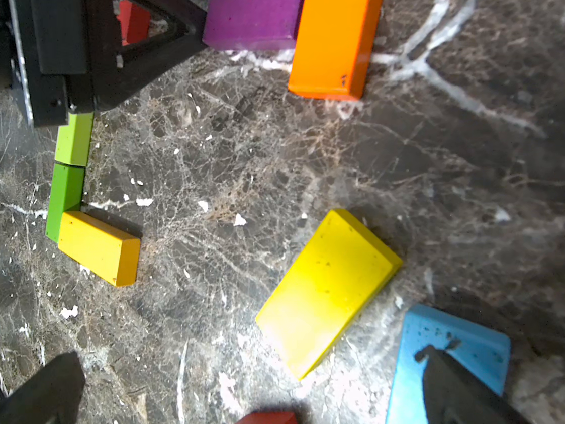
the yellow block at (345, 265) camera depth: 5 inches
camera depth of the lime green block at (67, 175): 11 inches
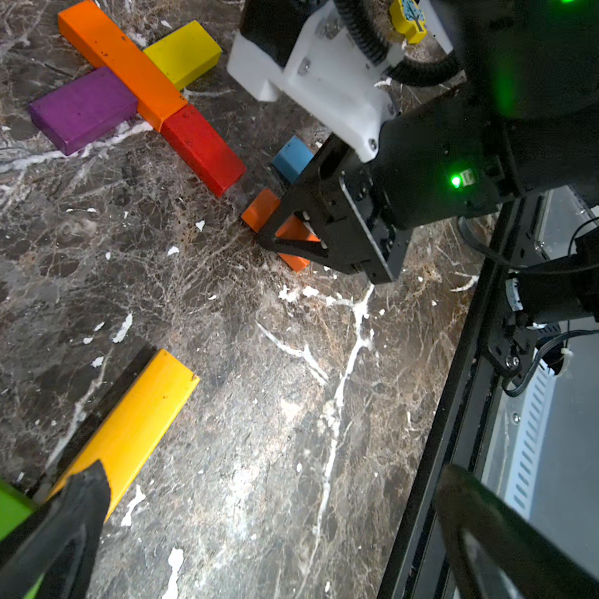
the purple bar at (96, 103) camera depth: 8 inches
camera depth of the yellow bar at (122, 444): 7 inches
